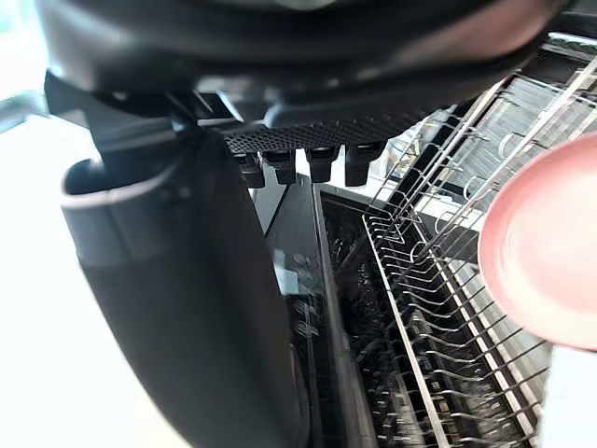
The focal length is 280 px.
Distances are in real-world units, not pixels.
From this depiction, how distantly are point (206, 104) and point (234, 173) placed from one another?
0.054 ft

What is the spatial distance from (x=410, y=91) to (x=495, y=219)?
32.8 centimetres

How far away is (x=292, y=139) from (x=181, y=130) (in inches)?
1.60

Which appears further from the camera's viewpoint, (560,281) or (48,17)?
(560,281)

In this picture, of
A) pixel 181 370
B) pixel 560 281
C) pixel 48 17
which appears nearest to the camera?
pixel 48 17

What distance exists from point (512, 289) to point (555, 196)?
105 mm

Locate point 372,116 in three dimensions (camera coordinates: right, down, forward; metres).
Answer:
(0.015, -0.024, 0.060)

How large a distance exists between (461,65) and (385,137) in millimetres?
33

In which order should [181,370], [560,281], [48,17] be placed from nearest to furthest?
[48,17] → [181,370] → [560,281]

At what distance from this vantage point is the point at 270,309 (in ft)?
0.234

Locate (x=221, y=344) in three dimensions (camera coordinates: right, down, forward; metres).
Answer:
(-0.017, 0.025, 0.060)

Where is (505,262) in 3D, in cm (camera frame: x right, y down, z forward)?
(22.4, 3.8, 31.2)

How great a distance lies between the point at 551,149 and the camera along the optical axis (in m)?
0.280

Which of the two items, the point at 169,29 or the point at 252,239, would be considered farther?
the point at 252,239

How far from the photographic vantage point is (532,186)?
30.0 cm

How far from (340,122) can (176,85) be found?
3.8cm

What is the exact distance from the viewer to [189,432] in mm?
66

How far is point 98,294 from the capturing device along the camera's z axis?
0.167 ft

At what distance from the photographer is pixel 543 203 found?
29.4 centimetres

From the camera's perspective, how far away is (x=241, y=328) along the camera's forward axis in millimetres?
61

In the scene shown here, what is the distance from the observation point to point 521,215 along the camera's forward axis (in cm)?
30.7

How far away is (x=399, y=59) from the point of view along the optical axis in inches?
1.77

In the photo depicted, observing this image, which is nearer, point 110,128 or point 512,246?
point 110,128
